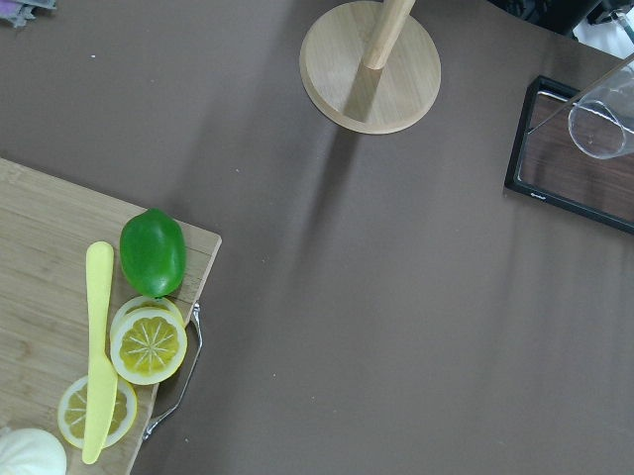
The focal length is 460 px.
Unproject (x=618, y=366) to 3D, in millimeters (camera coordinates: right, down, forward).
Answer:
(296, 129, 449)

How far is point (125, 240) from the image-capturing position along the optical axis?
359 millimetres

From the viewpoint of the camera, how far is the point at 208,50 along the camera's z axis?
0.469 m

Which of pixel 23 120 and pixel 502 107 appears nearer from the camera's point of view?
pixel 23 120

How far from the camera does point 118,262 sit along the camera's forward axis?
1.293 feet

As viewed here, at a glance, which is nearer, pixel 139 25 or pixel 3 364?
pixel 3 364

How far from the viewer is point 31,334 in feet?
1.239

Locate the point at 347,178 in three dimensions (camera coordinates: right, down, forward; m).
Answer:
(0.029, -0.057, 0.457)

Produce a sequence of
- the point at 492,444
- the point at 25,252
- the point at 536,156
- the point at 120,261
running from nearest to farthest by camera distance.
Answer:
the point at 120,261 < the point at 25,252 < the point at 492,444 < the point at 536,156

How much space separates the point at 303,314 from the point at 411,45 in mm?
306

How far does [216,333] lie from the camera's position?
40.8cm

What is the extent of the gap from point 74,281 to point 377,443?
0.976 feet

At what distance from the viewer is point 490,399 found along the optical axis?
426mm

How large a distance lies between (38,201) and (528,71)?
1.698 ft

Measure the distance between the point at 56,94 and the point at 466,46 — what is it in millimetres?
429

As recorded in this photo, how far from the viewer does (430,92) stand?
1.580 ft

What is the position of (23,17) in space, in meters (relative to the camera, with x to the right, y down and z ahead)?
(-0.289, -0.215, 0.446)

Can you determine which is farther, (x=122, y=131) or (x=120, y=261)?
(x=122, y=131)

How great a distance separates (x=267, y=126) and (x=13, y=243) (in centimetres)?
25.0

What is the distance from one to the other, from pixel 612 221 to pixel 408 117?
0.785 feet

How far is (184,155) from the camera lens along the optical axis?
1.447ft

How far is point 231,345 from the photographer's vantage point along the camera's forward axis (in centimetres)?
40.7

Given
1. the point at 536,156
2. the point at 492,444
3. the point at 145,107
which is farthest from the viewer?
the point at 536,156
